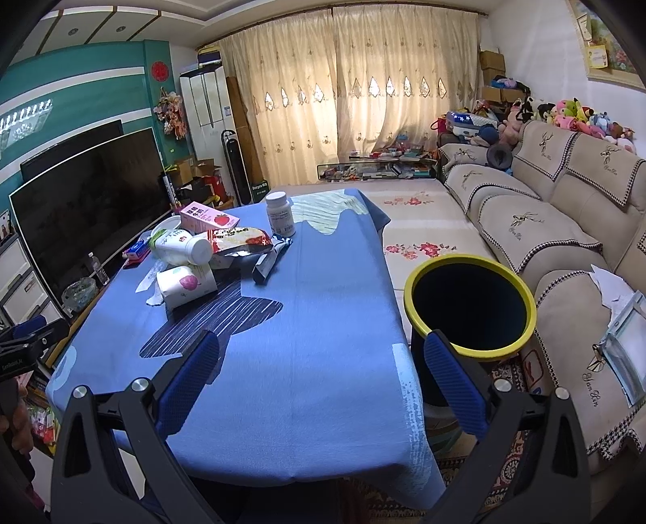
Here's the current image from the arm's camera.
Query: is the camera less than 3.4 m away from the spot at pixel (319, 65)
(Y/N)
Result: Y.
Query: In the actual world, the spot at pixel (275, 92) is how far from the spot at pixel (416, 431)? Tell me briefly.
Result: Straight line: 3.16 m.
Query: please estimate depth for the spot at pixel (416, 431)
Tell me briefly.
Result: Somewhere near 0.17 m.
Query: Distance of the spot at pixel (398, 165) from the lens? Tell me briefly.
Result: 2.38 m, roughly.
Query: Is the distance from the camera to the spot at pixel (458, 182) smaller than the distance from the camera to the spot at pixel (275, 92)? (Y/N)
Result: Y.
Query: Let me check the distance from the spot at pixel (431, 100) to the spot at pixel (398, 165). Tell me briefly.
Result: ~0.92 m
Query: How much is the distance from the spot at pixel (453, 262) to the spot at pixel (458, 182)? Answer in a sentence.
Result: It comes to 1.52 m.
